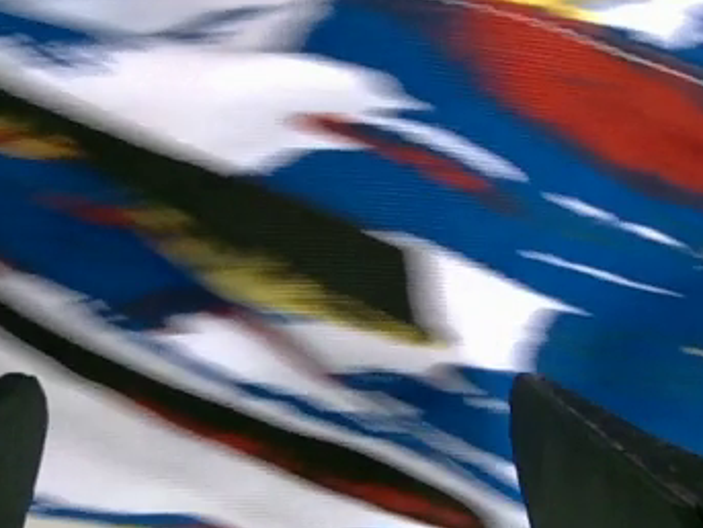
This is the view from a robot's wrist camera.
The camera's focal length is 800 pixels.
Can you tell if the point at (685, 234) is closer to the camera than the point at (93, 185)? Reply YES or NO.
NO
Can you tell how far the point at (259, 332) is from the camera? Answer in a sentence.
The point at (259, 332) has a depth from the camera of 174 mm.
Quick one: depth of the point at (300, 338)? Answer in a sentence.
The point at (300, 338) has a depth from the camera of 176 mm.
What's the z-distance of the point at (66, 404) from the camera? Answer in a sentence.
The point at (66, 404) lies at roughly 171 mm from the camera.
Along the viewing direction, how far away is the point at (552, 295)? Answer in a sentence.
The depth at the point at (552, 295) is 183 mm.
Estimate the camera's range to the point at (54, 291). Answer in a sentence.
Seen from the camera, the point at (54, 291) lies at a depth of 169 mm.
